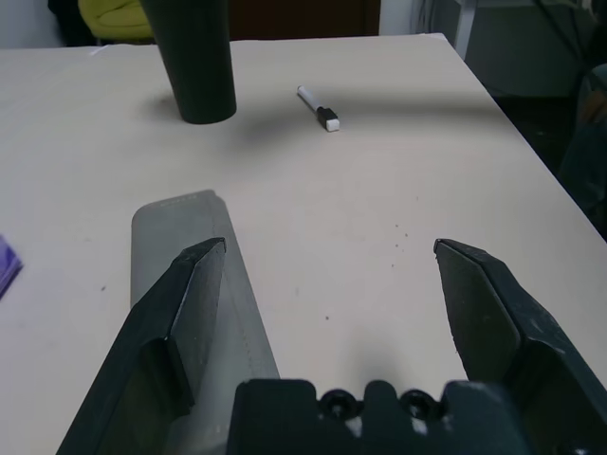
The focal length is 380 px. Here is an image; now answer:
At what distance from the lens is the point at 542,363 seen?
0.245ft

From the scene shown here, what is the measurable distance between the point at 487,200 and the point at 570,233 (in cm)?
5.3

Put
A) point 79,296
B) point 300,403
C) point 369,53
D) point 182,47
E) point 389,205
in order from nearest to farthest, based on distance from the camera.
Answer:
1. point 300,403
2. point 79,296
3. point 389,205
4. point 182,47
5. point 369,53

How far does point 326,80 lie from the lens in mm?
470

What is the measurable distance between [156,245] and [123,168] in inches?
6.14

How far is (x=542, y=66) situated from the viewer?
5.775ft

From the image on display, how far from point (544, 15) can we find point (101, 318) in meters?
2.091

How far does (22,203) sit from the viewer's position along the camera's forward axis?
0.291m

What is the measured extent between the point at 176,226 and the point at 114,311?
5.8 centimetres

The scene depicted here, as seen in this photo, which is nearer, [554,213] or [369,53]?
[554,213]

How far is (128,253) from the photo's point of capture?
9.43 inches

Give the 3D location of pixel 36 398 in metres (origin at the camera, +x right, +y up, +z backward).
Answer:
(-0.122, -0.077, -0.168)

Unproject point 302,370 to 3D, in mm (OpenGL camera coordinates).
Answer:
(-1, -65, -171)

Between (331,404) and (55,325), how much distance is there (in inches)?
7.70

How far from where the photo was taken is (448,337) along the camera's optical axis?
0.587 ft

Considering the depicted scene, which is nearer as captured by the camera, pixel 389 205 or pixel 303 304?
pixel 303 304

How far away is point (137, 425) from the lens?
70 millimetres

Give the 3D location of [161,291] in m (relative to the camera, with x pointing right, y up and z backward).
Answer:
(-0.035, -0.015, -0.091)

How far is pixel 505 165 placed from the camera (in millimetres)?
292

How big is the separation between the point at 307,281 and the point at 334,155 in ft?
0.476

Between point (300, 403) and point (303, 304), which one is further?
point (303, 304)

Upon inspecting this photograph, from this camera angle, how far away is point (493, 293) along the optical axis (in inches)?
3.51

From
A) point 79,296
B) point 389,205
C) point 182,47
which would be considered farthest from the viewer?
point 182,47
